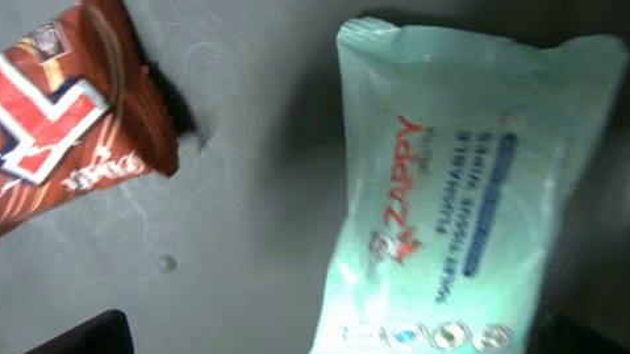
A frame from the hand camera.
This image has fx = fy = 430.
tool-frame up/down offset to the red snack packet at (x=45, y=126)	Up by 37 mm.
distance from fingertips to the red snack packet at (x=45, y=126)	88 mm.
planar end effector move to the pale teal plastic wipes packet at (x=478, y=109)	Right by 41 mm, up by 39 mm.
